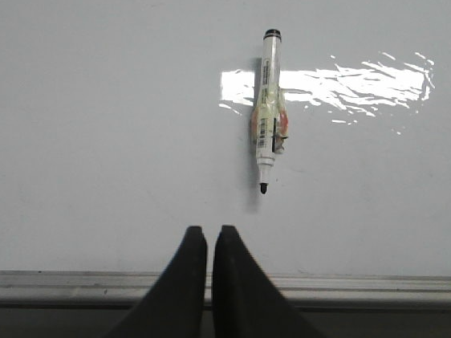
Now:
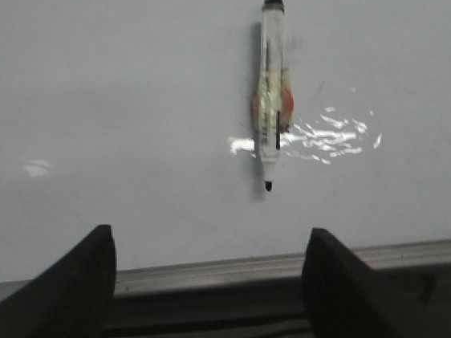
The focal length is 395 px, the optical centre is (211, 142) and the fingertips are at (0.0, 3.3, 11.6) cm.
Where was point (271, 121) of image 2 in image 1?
[268, 126]
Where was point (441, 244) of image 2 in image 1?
[438, 280]
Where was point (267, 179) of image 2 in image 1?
[262, 181]
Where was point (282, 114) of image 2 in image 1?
[278, 123]
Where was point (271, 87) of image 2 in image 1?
[269, 96]
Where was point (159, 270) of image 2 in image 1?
[142, 276]
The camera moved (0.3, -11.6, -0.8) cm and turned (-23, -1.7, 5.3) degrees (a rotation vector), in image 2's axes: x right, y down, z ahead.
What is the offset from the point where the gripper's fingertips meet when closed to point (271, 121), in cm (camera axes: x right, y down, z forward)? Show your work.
Same point in image 1: (268, 126)
Lens distortion: small
Corrected for the turn = (268, 126) rotated by (23, 1.7, -5.3) degrees = (277, -52)
Shift in y = -52 - 121 = -173 px
Pixels from centre = -52 - 142 = -194 px
Depth = (focal length * move down - pixels from centre * move ahead) / shift = (395 * (-11.6) - (-194) * (-0.8)) / (-173) = (-4582 - 155.2) / (-173) = -4737.2 / (-173) = 27.4 cm
Right of the camera = (x - centre x) * depth / focal length = (271 - 211) * 27.4 / 395 = 4.2 cm
Down from the camera = (y - centre y) * depth / focal length = (121 - 142) * 27.4 / 395 = -1.5 cm
Offset = (right, down, depth) - fingertips = (4.2, -1.5, 27.4) - (0.0, 3.3, 11.6) = (4.2, -4.8, 15.8) cm
Is that point where the fingertips would close? no
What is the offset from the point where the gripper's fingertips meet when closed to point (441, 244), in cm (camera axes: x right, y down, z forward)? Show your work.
Same point in image 1: (438, 280)
Lens distortion: small
Corrected for the turn = (438, 280) rotated by (23, 1.7, -5.3) degrees = (447, 96)
Shift in y = 96 - 244 = -148 px
Pixels from centre = 96 - 142 = -46 px
Depth = (focal length * move down - pixels from centre * move ahead) / shift = (395 * (-11.6) - (-46) * (-0.8)) / (-148) = (-4582 - 36.8) / (-148) = -4618.8 / (-148) = 31.2 cm
Right of the camera ~ 18.0 cm
Down from the camera ~ 8.0 cm
Offset = (right, down, depth) - fingertips = (18.0, 8.0, 31.2) - (0.0, 3.3, 11.6) = (18.0, 4.7, 19.6) cm
Is that point where the fingertips would close? no
